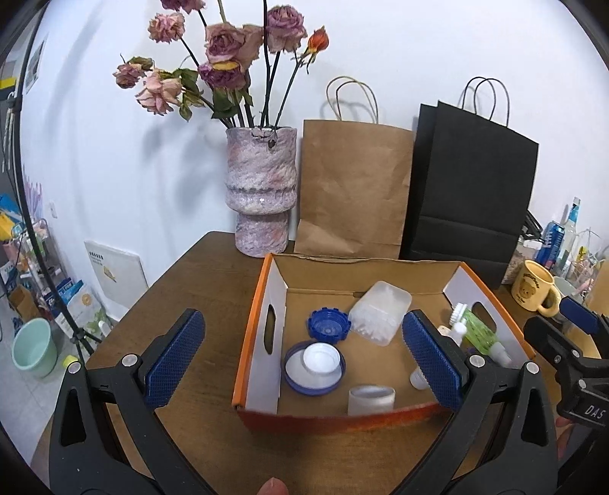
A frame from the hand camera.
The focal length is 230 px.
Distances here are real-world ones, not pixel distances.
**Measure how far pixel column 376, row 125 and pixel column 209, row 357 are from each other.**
I'd say 17 inches.

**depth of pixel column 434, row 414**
I'd say 6 inches.

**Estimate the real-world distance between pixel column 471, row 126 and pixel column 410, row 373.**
Straight line: 15 inches.

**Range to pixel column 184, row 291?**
It's roughly 13 inches from the lens.

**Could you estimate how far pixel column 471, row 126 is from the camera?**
Looks like 11 inches.

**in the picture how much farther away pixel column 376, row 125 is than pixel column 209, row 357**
Depth difference is 5 inches.

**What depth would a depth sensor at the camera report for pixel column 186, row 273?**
Maybe 15 inches.

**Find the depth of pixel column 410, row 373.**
Looks like 9 inches.

